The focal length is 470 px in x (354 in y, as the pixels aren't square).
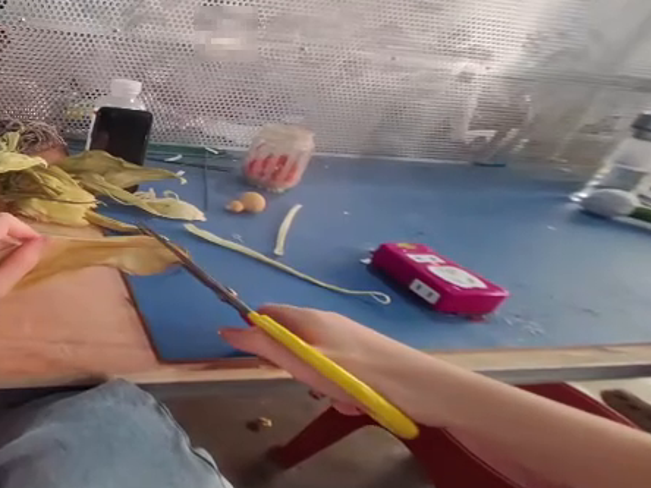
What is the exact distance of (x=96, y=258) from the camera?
0.30 meters

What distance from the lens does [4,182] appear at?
49.1 centimetres

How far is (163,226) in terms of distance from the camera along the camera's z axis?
21.01 inches

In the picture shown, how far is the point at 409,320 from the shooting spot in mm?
518

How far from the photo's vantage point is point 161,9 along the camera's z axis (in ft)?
2.15

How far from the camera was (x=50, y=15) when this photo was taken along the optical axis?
564 mm

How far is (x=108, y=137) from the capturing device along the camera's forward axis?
1120 millimetres

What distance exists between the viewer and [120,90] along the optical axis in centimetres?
54.5
